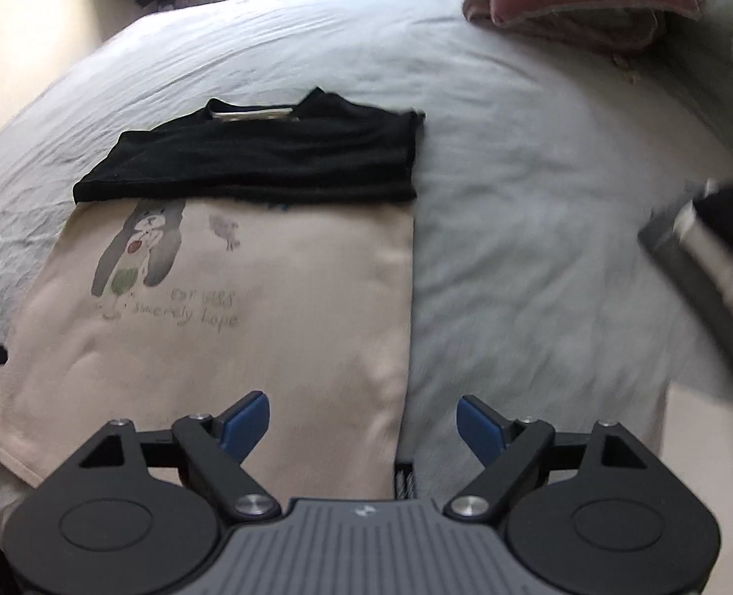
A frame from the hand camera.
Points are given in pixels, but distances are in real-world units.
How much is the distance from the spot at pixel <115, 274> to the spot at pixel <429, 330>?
25.5 cm
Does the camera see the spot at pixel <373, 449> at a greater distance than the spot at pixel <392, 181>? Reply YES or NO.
NO
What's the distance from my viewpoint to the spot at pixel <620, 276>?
23.4 cm
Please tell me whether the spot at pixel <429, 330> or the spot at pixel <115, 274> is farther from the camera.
the spot at pixel <115, 274>
